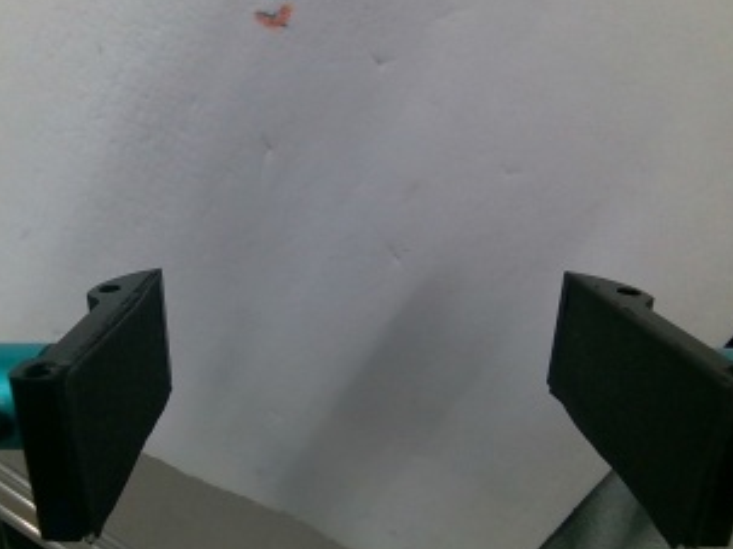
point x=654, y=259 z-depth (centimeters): 14
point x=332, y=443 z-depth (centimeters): 15
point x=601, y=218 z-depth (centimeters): 14
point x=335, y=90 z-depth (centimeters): 13
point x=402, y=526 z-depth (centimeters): 16
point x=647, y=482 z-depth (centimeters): 8
